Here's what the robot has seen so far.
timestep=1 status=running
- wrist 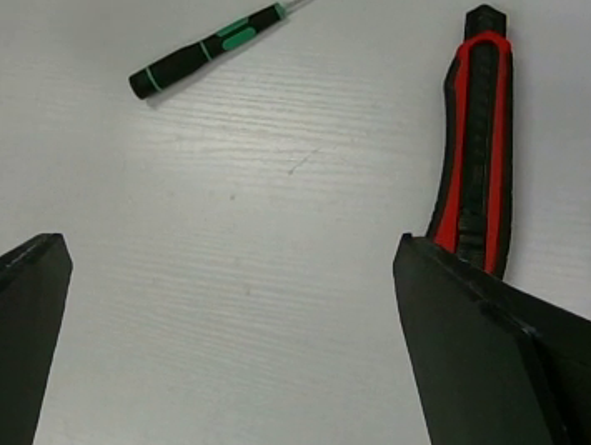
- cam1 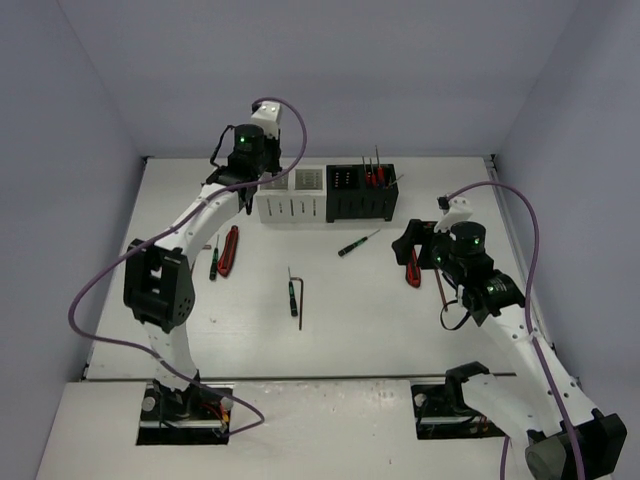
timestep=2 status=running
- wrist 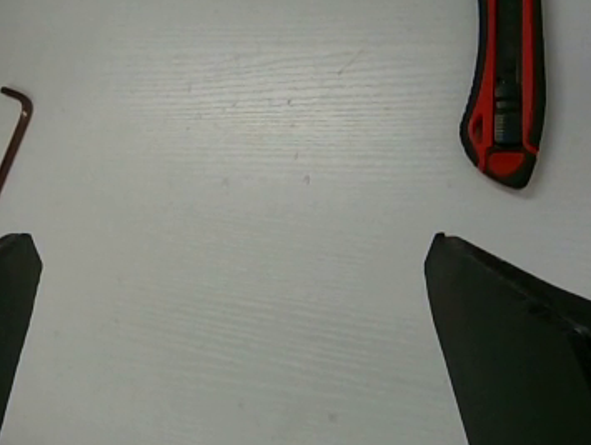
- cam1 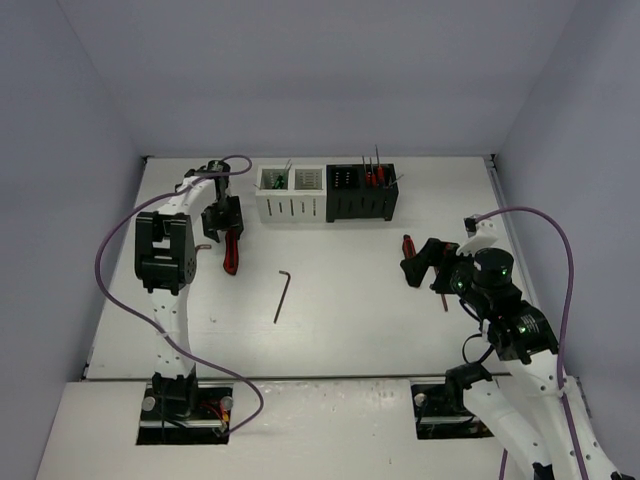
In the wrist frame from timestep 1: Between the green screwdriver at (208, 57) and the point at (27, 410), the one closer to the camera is the point at (27, 410).
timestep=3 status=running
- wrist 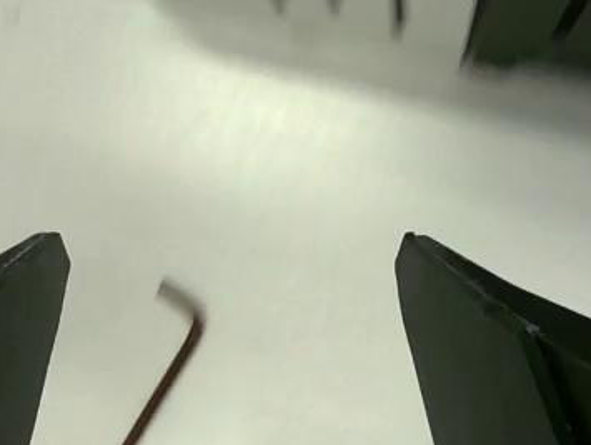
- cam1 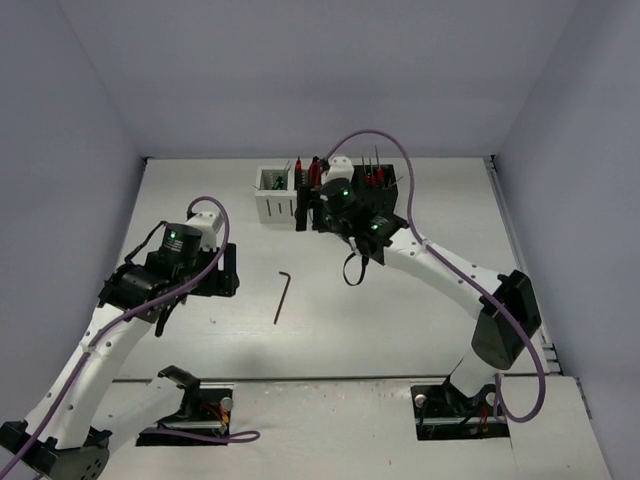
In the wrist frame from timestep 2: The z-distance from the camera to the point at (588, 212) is 0.339 metres.
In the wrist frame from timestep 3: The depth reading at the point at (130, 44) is 0.391 metres.
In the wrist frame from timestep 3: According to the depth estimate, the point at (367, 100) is 0.364 metres from the camera.
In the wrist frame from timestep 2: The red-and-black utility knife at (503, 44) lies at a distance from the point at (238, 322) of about 0.212 metres.
